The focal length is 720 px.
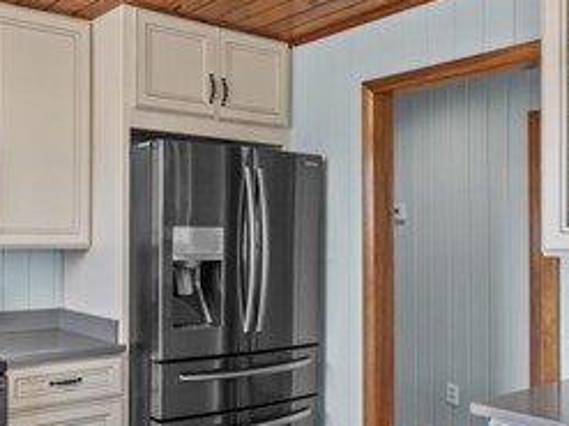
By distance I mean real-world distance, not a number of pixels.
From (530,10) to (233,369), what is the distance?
1782 mm

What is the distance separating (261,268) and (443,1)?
130cm

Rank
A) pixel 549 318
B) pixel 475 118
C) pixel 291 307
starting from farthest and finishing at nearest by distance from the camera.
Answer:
pixel 475 118, pixel 291 307, pixel 549 318

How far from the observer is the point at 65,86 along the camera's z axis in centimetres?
307

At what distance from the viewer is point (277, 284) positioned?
317 centimetres

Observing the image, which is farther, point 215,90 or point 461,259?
point 461,259

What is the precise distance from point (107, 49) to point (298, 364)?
64.4 inches

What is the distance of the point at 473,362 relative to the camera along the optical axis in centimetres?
434

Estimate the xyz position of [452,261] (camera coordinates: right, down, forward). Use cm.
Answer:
(100, 30, 449)

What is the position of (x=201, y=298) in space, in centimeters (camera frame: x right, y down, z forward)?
(-35, 36, 294)

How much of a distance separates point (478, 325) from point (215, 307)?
1986 mm

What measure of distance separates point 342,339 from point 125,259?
1082 mm

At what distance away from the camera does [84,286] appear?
316 centimetres

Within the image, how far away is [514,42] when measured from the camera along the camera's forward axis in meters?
2.75

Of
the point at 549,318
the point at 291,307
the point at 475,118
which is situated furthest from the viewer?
the point at 475,118

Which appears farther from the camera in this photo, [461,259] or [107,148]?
[461,259]

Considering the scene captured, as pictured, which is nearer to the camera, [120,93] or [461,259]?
[120,93]

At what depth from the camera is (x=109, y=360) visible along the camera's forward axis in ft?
9.44

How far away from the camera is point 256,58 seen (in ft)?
11.4

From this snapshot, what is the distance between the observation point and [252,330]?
307 cm

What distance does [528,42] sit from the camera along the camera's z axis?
2704 mm

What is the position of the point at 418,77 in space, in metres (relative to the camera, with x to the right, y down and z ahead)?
(0.54, -0.56, 3.10)

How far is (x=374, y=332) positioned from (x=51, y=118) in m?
1.69
